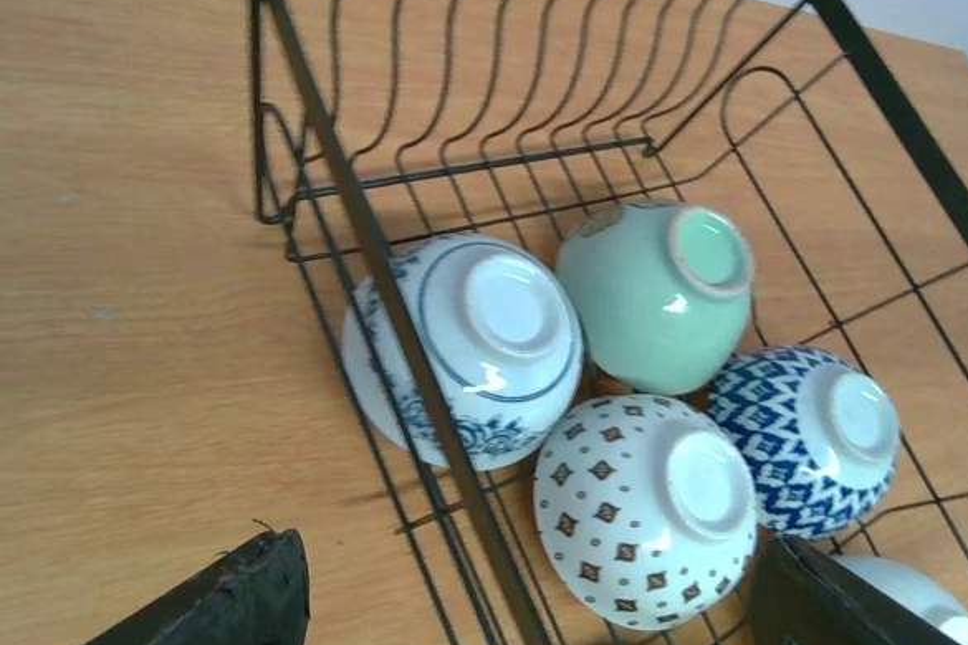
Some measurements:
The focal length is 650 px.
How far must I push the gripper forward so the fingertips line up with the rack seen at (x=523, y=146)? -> 35.9 cm
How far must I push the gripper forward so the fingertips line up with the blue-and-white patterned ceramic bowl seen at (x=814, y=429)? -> 21.2 cm
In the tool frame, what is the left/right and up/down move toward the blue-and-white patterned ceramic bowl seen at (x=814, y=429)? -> Right 14.6 cm, down 11.5 cm
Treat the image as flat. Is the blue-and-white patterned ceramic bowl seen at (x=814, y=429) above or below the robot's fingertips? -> Above
